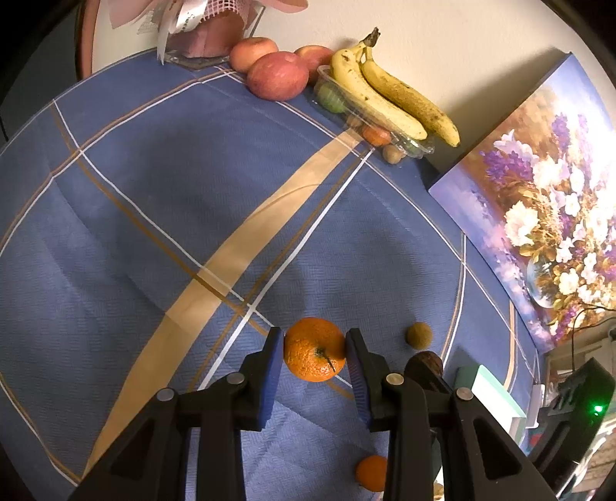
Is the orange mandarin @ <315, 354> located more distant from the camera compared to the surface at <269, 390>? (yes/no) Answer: yes
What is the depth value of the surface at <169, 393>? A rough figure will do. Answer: It's 63 millimeters away.
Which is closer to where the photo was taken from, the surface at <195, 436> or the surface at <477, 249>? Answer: Going with the surface at <195, 436>.
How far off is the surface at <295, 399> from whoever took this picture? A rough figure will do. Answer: Looks like 147 millimeters.
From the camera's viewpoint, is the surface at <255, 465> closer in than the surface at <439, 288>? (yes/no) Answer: yes
